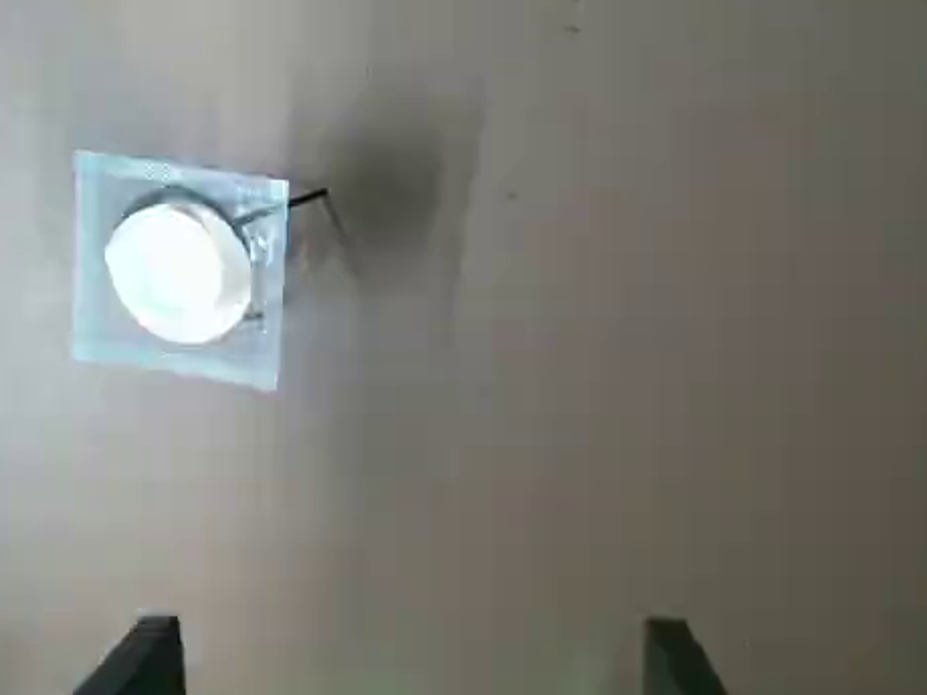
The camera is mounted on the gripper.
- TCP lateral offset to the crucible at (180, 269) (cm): left by 15
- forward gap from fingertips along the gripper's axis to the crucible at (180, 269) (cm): 30
